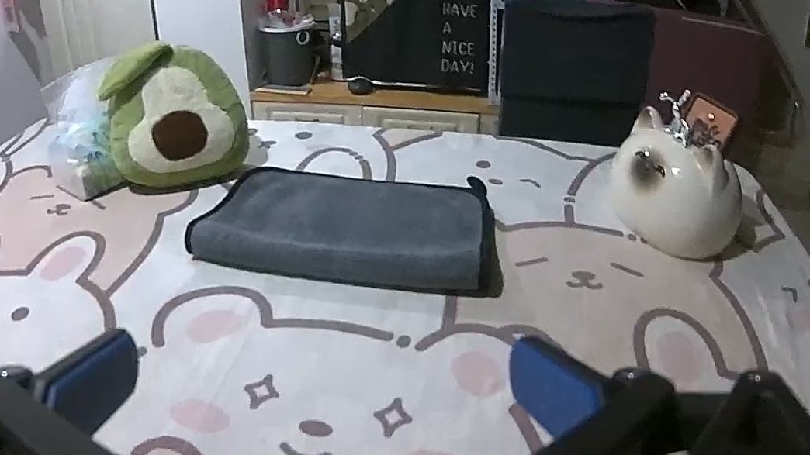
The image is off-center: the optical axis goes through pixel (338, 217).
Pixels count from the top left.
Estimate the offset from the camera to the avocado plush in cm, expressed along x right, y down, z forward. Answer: (-18.0, -11.6, 68.5)
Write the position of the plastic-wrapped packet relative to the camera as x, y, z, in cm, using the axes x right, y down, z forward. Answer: (-30.3, -4.9, 67.8)
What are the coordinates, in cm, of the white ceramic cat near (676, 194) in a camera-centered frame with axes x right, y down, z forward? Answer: (35.4, -1.1, 50.4)
